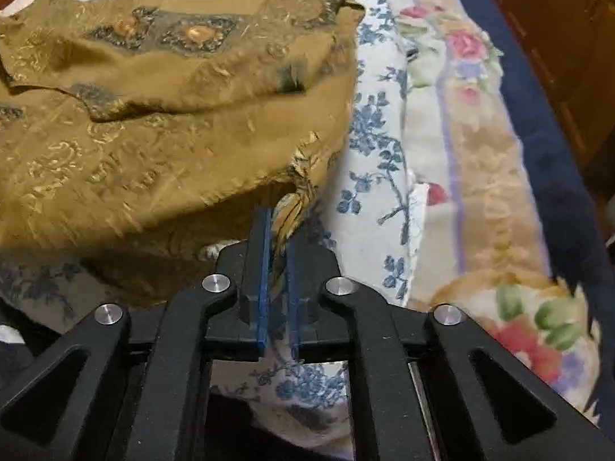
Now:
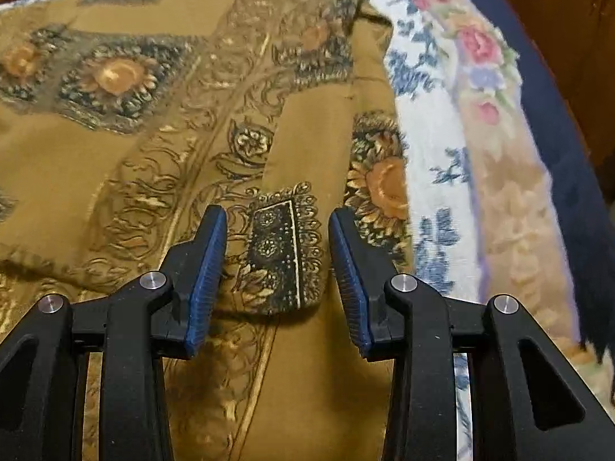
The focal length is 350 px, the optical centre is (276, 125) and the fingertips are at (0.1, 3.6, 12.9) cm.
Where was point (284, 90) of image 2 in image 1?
[296, 35]
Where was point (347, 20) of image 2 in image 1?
[335, 4]
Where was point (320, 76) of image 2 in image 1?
[317, 29]
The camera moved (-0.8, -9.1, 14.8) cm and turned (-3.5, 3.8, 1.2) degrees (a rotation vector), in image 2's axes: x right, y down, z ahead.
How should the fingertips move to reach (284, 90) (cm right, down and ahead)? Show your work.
In image 1: (296, 35)
Lens distortion: small
With the camera's turn undone = (296, 35) rotated by (3.5, -3.8, -1.2) degrees = (271, 12)
Shift in y = 12 - 90 = -78 px
Pixels from centre = 12 - 125 = -113 px
Depth = (focal length * move down - pixels from centre * move ahead) / shift = (350 * (-9.1) - (-113) * 14.8) / (-78) = (-3185 - (-1672.4)) / (-78) = -1512.6 / (-78) = 19.4 cm
Right of the camera = (x - centre x) * depth / focal length = (284 - 276) * 19.4 / 350 = 0.4 cm
Down from the camera = (y - centre y) * depth / focal length = (90 - 125) * 19.4 / 350 = -1.9 cm
Offset = (right, down, depth) - fingertips = (0.4, -1.9, 19.4) - (0.1, 3.6, 12.9) = (0.3, -5.5, 6.5) cm
Between the fingers? no
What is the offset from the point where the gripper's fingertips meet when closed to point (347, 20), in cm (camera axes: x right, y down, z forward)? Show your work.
In image 1: (335, 4)
Lens distortion: too large to triangulate
Depth by eye ≈ 22.1 cm
Right of the camera ≈ 4.7 cm
Down from the camera ≈ -7.0 cm
Offset = (right, down, depth) - fingertips = (4.7, -7.0, 22.1) - (0.1, 3.6, 12.9) = (4.6, -10.6, 9.2) cm
Between the fingers? no
